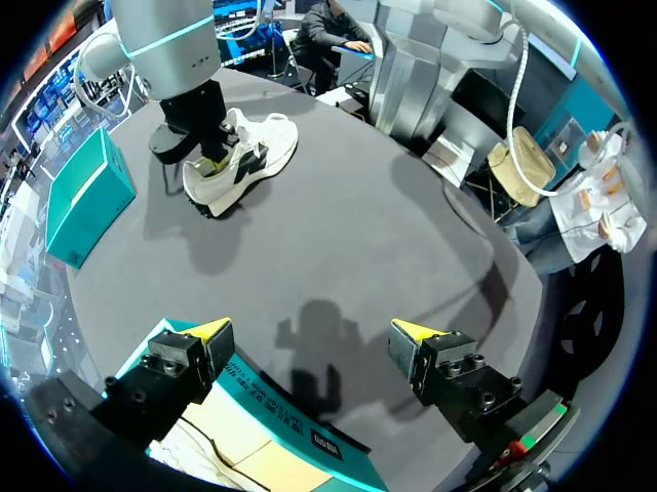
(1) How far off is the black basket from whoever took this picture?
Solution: I can't tell, because I don't see any black basket.
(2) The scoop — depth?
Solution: I can't find the scoop in this picture.
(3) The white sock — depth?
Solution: I can't see the white sock here.
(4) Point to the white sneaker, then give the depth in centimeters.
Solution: (244, 158), 36.4 cm
